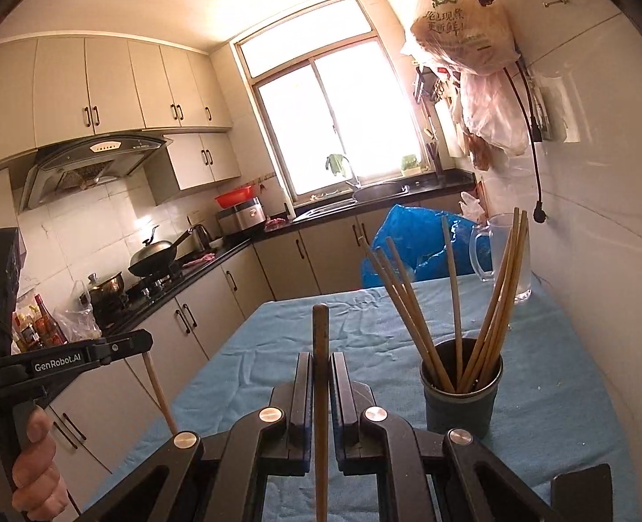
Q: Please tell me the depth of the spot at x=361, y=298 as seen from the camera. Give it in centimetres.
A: about 62.8 cm
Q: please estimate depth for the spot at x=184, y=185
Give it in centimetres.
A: about 164.3 cm
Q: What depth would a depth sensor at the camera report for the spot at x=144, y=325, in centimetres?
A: about 96.4 cm
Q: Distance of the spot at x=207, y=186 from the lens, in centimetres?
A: about 197.4 cm
